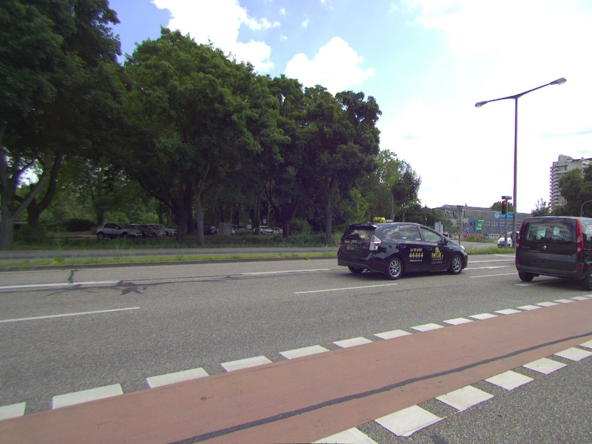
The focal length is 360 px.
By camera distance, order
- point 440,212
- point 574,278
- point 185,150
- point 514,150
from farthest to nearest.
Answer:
point 440,212 → point 514,150 → point 185,150 → point 574,278

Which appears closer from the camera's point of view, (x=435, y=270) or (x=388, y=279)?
(x=388, y=279)

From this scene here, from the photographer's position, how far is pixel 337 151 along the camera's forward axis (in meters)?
25.8

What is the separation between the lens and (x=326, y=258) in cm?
1420

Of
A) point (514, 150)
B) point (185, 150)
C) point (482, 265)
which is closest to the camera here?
point (482, 265)

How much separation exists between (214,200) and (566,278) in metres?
62.4

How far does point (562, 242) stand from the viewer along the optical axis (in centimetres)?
876

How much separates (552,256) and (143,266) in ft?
36.8

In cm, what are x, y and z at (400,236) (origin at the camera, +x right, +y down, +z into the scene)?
(297, 39, 1021)

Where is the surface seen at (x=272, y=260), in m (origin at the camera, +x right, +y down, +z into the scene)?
(-0.86, 1.37, 13.49)

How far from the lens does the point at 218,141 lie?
21.8 m

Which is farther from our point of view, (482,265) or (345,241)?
(482,265)

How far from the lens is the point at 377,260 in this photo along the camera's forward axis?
969cm

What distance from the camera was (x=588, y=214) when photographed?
5017cm

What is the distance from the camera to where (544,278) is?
391 inches

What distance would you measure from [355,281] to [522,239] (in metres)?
4.80

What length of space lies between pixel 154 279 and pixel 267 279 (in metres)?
2.69

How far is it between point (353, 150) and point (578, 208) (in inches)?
1525

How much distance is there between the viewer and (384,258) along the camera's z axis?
976 centimetres

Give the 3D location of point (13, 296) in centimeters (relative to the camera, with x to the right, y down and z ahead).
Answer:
(-508, 129, 683)

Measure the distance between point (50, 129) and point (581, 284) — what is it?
23084mm

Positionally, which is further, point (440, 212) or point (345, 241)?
point (440, 212)

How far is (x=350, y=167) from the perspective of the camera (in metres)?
26.0
